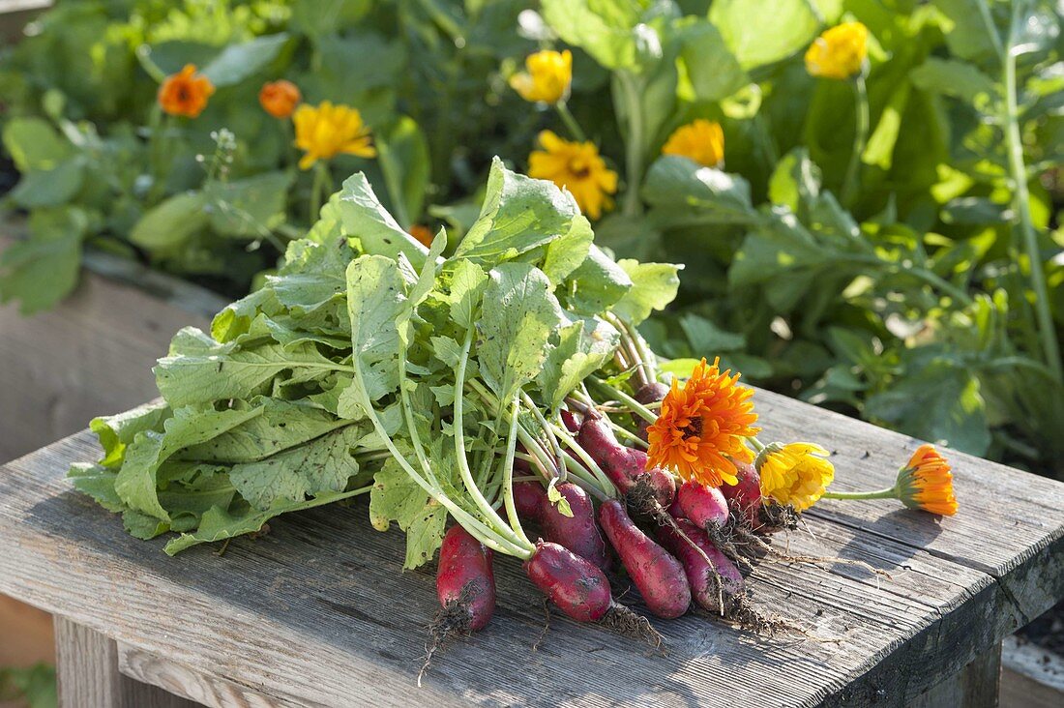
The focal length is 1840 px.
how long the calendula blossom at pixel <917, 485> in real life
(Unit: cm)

6.8 cm

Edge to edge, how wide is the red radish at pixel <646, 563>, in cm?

2.1 cm

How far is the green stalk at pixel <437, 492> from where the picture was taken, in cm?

88.4 cm

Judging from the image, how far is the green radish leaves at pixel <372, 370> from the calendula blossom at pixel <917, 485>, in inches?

11.7 in

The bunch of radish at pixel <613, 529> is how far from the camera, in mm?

903 mm

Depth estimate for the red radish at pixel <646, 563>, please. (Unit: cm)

88.6 cm

